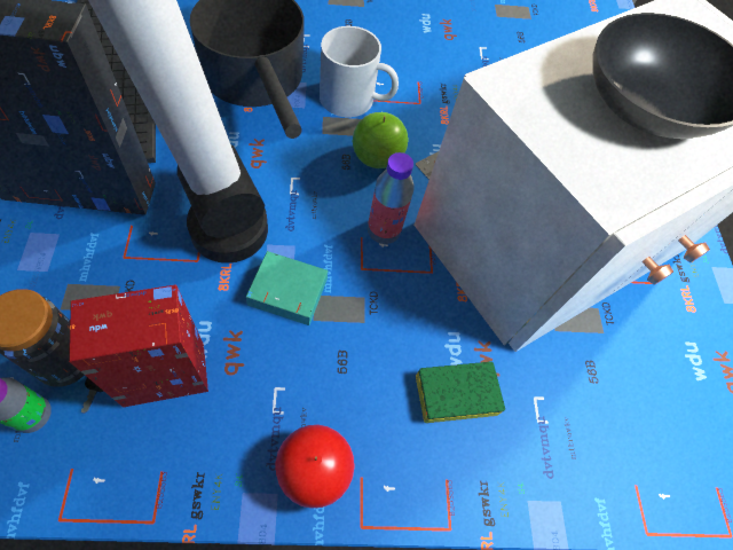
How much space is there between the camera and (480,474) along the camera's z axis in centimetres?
60.5

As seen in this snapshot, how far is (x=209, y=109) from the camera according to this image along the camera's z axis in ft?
1.629

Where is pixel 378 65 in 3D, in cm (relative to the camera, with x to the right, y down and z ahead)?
(1.7, -30.9, 78.3)

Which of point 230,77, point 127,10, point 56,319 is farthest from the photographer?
point 230,77

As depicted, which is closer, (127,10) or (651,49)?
(127,10)

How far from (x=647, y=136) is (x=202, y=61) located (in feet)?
2.018

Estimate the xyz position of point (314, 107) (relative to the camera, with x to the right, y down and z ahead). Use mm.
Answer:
(-84, -269, 844)

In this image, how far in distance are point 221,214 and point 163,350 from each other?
0.191 m

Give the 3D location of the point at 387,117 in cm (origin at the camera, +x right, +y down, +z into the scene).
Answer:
(2.9, -22.3, 74.9)

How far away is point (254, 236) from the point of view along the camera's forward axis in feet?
2.229

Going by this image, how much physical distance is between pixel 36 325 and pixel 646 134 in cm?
61.2

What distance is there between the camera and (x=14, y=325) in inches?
19.38

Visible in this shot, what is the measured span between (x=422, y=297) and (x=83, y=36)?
0.480 m

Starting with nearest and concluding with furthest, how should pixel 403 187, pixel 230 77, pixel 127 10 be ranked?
pixel 127 10 < pixel 403 187 < pixel 230 77

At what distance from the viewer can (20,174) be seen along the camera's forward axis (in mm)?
650

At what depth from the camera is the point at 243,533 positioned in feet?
1.801

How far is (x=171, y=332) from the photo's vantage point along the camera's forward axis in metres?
0.474

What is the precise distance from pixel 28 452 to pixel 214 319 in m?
0.245

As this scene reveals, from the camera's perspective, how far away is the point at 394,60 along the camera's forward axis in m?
0.915

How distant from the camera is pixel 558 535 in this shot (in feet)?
1.918

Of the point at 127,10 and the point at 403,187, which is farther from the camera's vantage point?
the point at 403,187

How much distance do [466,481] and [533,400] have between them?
0.132 m
